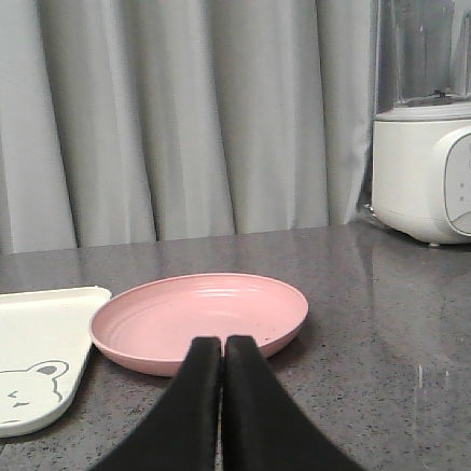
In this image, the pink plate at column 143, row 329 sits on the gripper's left.
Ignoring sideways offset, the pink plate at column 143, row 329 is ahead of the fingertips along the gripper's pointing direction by 33.7 centimeters.
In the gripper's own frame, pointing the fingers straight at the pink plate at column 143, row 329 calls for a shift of 7.2 centimeters to the left and 18.5 centimeters down.
